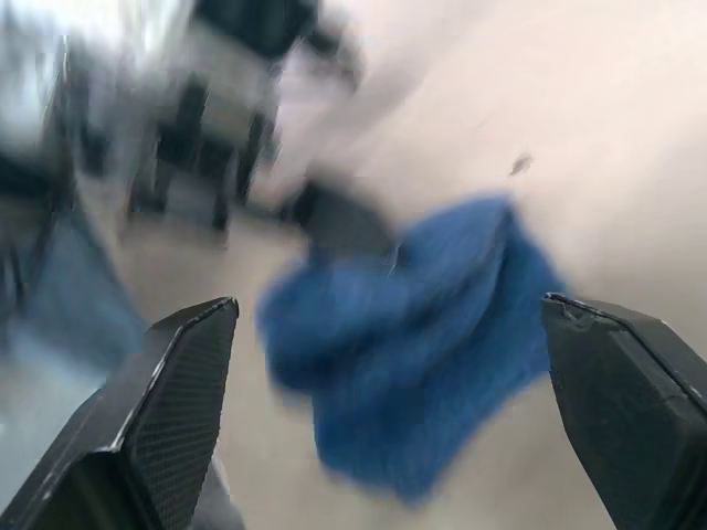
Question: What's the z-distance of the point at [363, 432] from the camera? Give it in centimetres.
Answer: I'd say 15.5 cm.

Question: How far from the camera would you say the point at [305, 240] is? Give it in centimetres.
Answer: Around 20.2 cm.

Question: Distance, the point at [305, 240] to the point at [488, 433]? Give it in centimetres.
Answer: About 11.2 cm apart.

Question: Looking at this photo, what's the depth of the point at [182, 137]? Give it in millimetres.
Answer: The camera is 159 mm from the point at [182, 137].

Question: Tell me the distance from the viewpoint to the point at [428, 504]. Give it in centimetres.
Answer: Its depth is about 13.6 cm.

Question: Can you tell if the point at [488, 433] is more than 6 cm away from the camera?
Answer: yep

